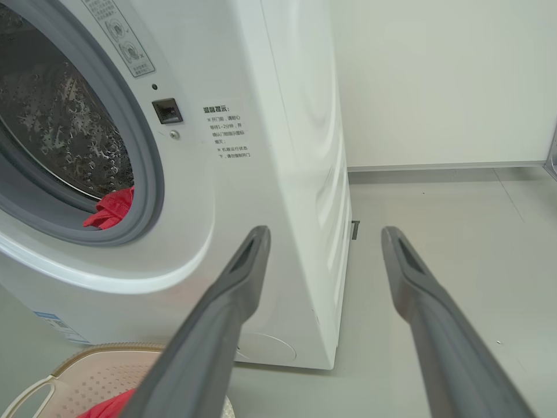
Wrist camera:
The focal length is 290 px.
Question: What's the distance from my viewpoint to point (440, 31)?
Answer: roughly 0.673 metres

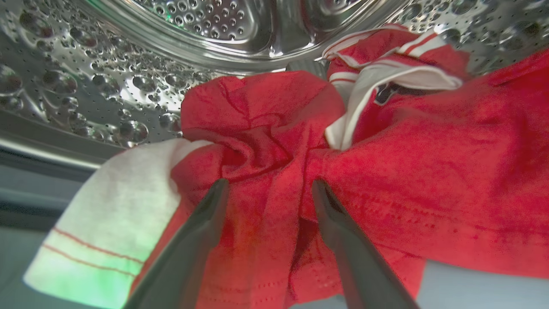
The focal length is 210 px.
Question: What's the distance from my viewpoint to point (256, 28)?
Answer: roughly 0.304 metres

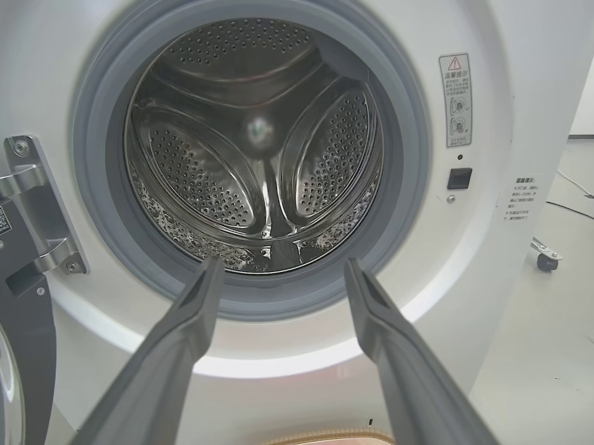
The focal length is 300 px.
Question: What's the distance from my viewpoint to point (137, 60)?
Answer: roughly 0.244 metres

